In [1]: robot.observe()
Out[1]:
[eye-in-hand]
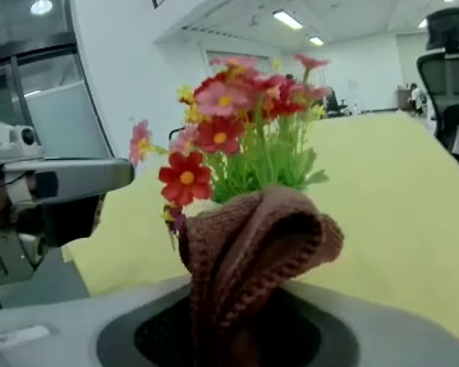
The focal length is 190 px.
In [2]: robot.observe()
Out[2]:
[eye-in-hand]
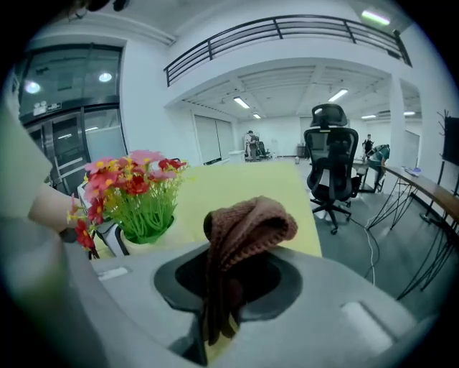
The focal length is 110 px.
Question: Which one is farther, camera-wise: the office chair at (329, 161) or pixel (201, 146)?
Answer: pixel (201, 146)

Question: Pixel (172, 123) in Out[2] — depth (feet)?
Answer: ~9.0 ft

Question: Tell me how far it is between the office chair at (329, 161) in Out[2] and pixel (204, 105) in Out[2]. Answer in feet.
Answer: ~14.5 ft

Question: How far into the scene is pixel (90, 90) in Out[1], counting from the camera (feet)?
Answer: ~7.3 ft

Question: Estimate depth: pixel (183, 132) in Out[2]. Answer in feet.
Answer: ~10.4 ft

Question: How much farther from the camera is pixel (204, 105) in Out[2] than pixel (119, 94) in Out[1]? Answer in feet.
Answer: 3.8 ft

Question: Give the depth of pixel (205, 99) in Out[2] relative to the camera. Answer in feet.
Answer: ~9.8 ft

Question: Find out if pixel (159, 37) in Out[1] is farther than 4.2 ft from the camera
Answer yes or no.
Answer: yes

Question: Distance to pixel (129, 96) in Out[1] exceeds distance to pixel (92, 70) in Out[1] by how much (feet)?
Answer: ~1.5 ft

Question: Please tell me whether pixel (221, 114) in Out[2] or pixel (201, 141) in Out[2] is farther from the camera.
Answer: pixel (221, 114) in Out[2]

